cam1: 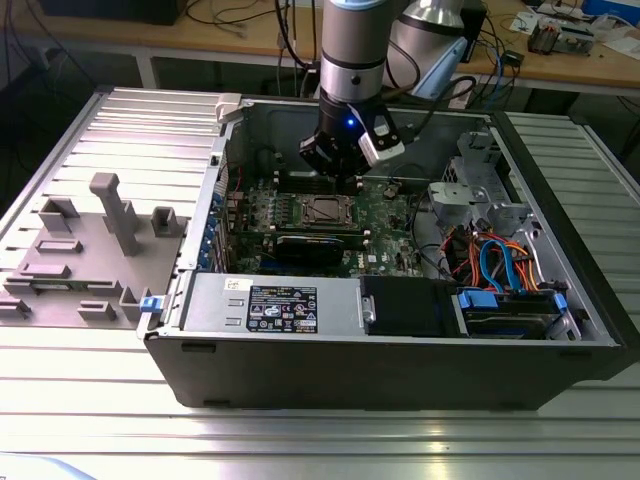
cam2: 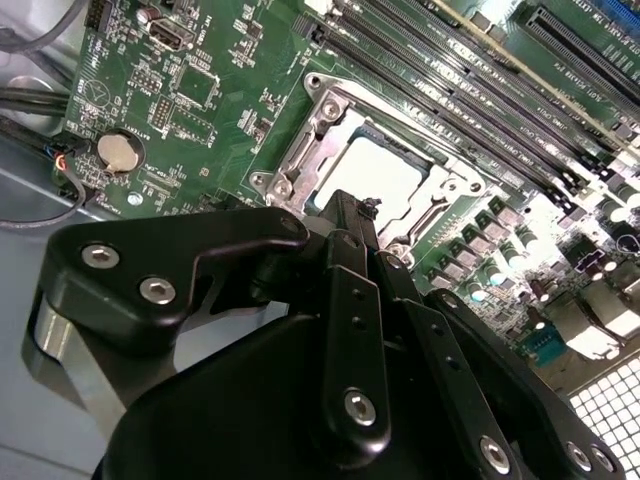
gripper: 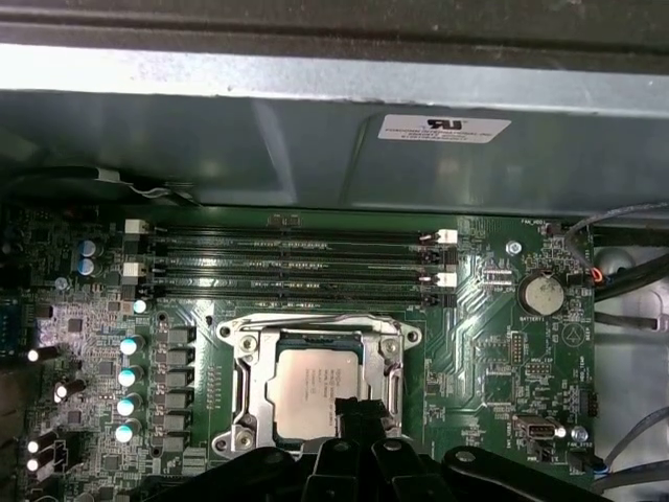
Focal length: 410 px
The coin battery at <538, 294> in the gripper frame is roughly 0.9 inches across.
